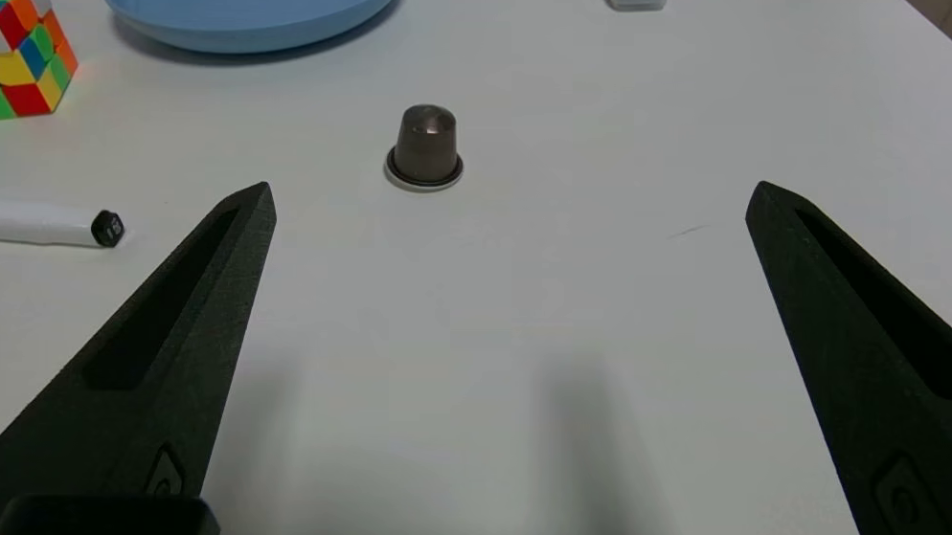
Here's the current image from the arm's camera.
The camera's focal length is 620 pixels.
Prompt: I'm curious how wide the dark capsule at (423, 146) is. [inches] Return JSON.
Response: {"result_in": 1.1}

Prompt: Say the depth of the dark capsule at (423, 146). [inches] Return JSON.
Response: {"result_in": 10.7}

